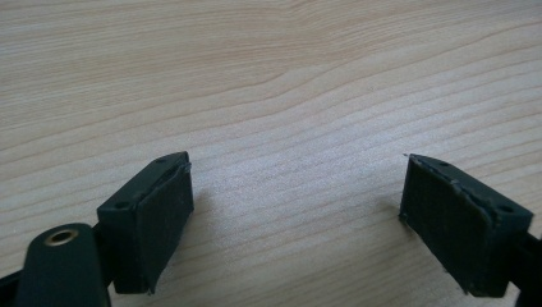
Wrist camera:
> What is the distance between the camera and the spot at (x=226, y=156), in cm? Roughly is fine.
Around 12 cm.
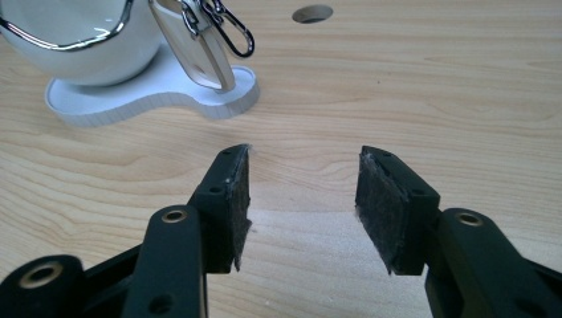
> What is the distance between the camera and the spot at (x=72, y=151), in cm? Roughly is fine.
Around 26 cm.
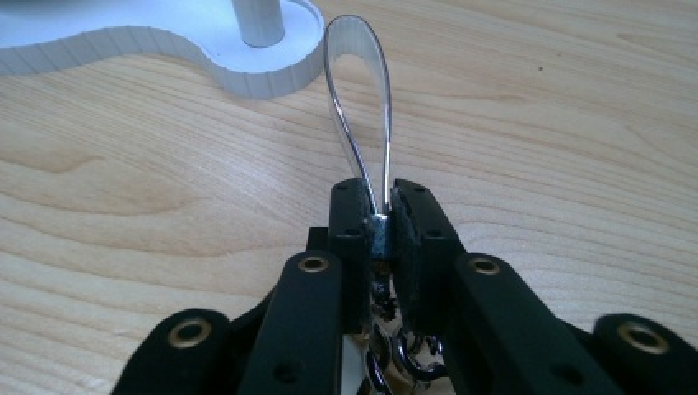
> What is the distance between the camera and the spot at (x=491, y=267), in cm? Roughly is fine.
Around 7 cm.
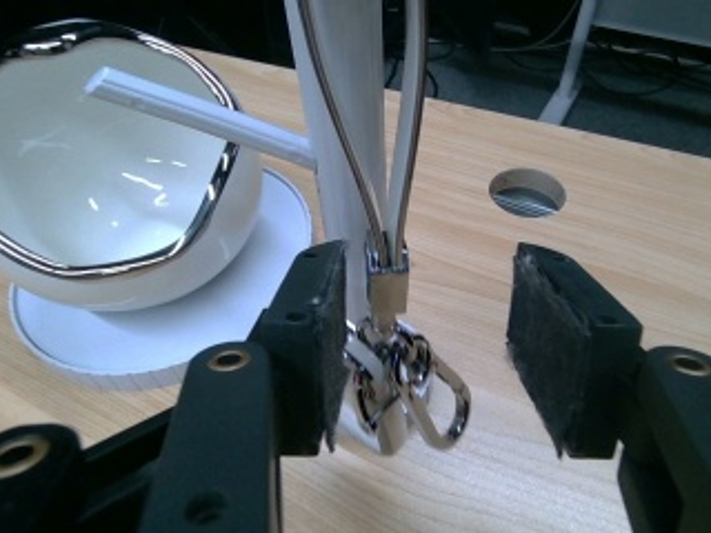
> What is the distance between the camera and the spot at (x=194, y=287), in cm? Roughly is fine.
Around 24 cm.
